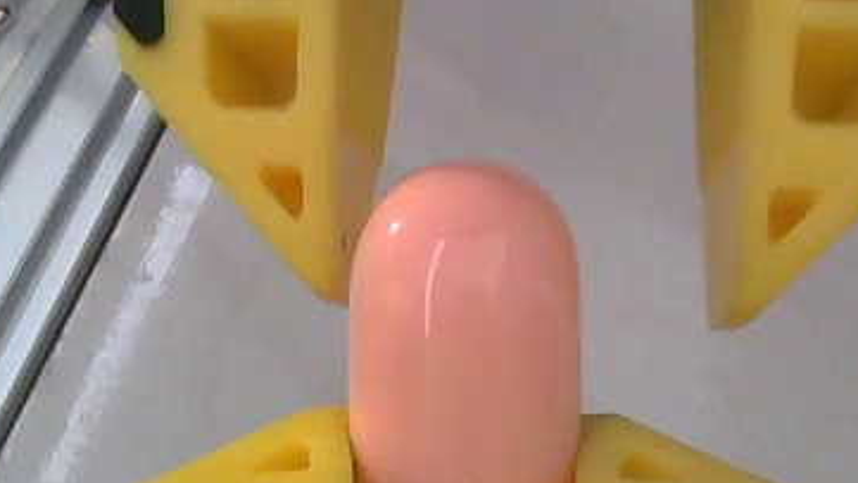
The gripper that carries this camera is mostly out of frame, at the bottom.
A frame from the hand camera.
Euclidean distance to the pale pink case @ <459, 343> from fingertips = 25 millimeters
